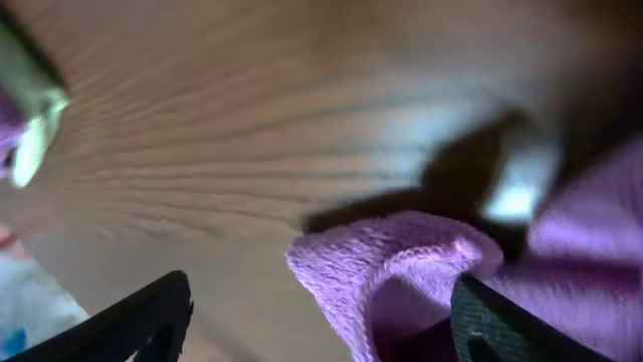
To be in line with the purple cloth at pixel x=414, y=251, the fingertips should slide 31 millimetres to the right.
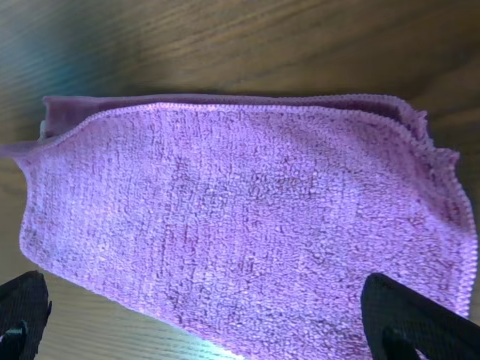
To be in line with the purple cloth at pixel x=221, y=208, the fingertips should slide 13 millimetres to the right.
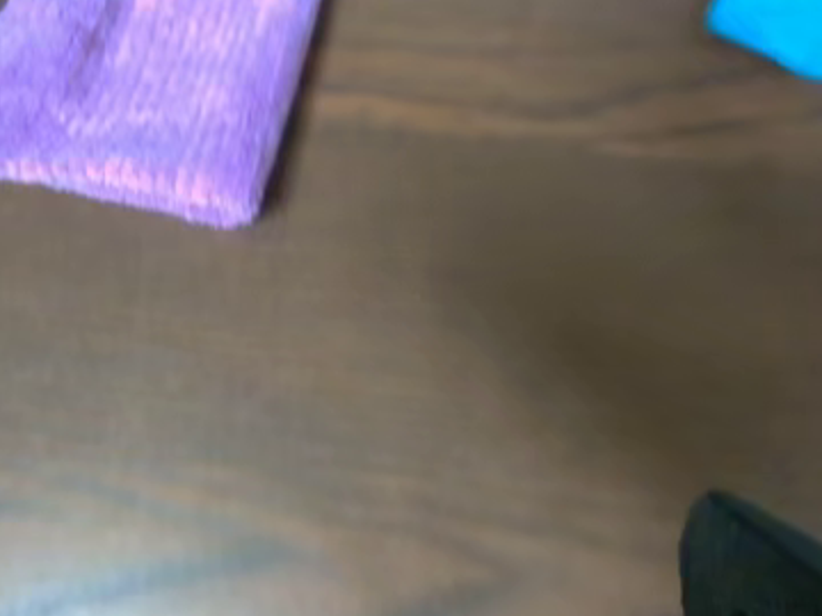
To be in line with the purple cloth at pixel x=119, y=101, the fingertips should slide 90 millimetres to the left.
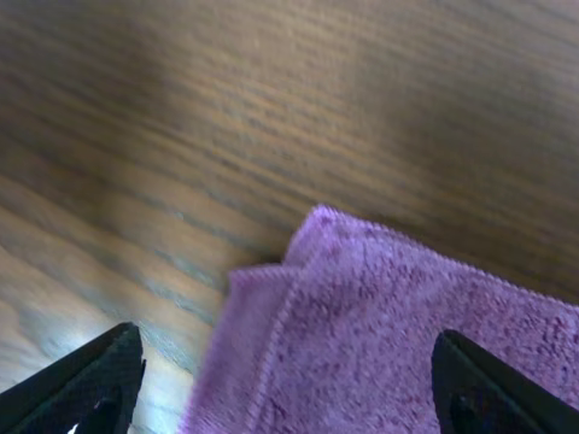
To be in line with the purple cloth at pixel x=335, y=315, the fingertips should slide 14 millimetres to the right.
